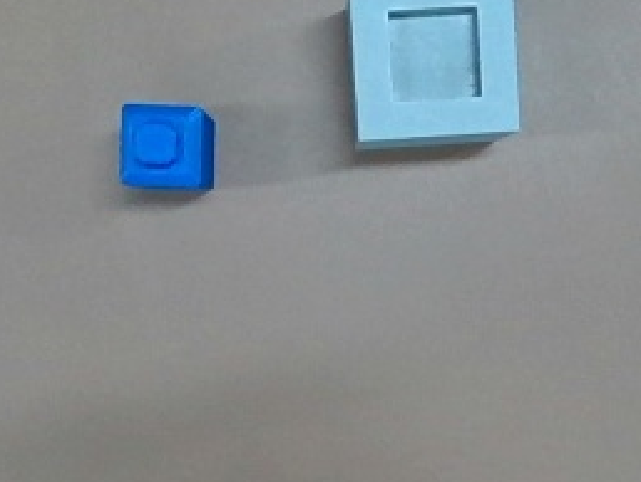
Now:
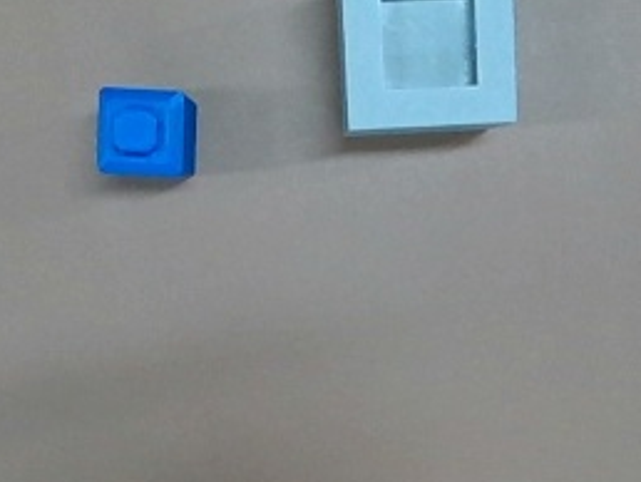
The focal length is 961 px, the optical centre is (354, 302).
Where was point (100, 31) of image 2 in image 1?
[123, 52]
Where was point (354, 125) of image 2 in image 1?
[364, 136]
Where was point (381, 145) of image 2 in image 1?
[392, 157]
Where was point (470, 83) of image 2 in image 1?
[475, 95]
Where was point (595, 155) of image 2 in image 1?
[598, 164]
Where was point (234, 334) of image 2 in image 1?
[252, 340]
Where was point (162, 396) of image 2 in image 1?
[183, 401]
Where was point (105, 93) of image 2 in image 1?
[127, 109]
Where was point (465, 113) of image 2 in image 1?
[471, 123]
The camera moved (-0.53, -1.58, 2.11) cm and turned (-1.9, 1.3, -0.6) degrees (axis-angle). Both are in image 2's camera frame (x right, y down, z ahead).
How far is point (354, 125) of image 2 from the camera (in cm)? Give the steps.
In image 1: (364, 136)
Lens distortion: small
Without the rotation = (364, 136) rotated by (1.9, -1.3, 0.6) degrees = (344, 103)
Shift in y = 103 - 125 = -22 px
Pixels from centre = 103 - 302 = -199 px
Depth = (focal length × move down - pixels from centre × move ahead) / shift = (961 × (-1.58) - (-199) × 2.11) / (-22) = (-1518.38 - (-419.89)) / (-22) = -1098.49 / (-22) = 49.9 cm
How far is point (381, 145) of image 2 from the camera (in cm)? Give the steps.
In image 1: (392, 157)
Lens distortion: small
Without the rotation = (392, 157) rotated by (1.9, -1.3, 0.6) degrees = (372, 125)
Shift in y = 125 - 145 = -20 px
Pixels from centre = 125 - 302 = -177 px
Depth = (focal length × move down - pixels from centre × move ahead) / shift = (961 × (-1.58) - (-177) × 2.11) / (-20) = (-1518.38 - (-373.47)) / (-20) = -1144.91 / (-20) = 57.2 cm
